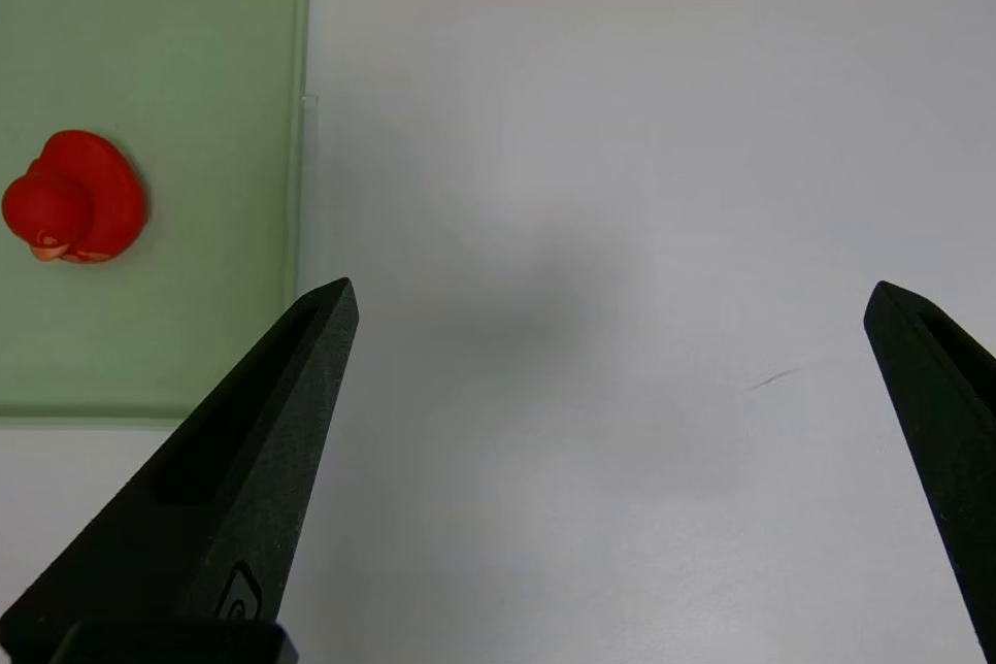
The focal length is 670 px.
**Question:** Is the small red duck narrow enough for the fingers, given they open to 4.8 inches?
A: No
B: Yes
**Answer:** B

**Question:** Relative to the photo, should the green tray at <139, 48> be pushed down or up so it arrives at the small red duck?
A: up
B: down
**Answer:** B

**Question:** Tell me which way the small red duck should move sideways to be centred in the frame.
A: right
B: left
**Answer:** A

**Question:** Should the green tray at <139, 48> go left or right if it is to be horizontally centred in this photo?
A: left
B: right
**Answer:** B

